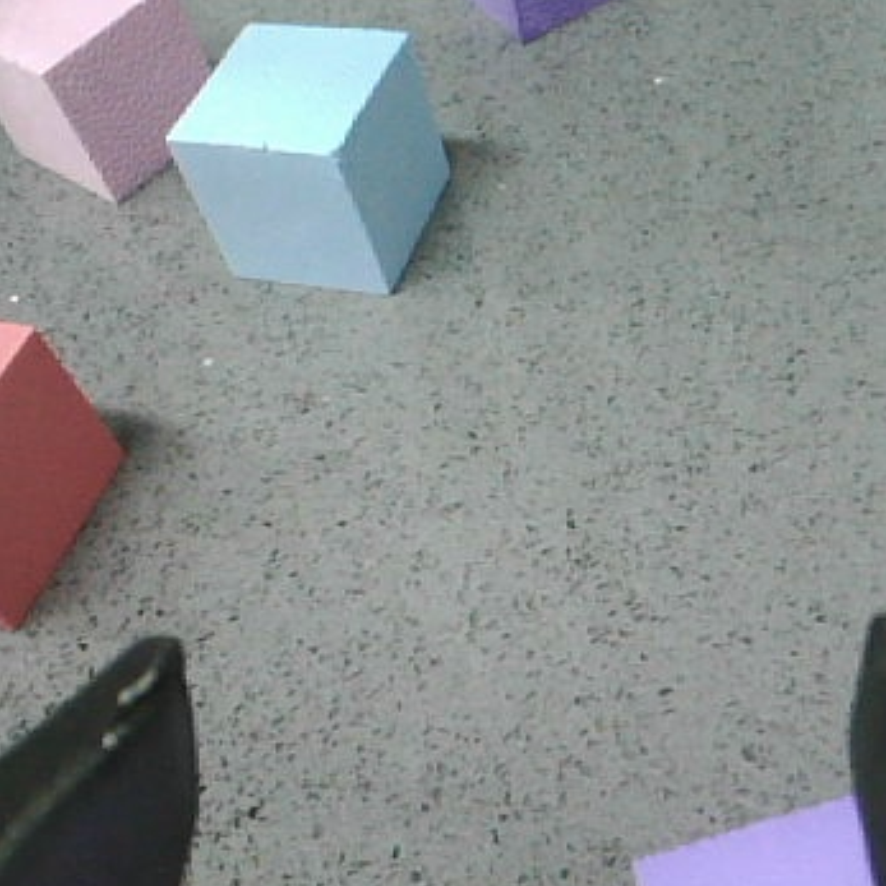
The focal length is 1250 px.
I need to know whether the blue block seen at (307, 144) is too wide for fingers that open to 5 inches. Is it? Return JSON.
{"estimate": false}

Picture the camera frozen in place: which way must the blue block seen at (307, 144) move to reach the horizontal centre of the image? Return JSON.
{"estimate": "right"}

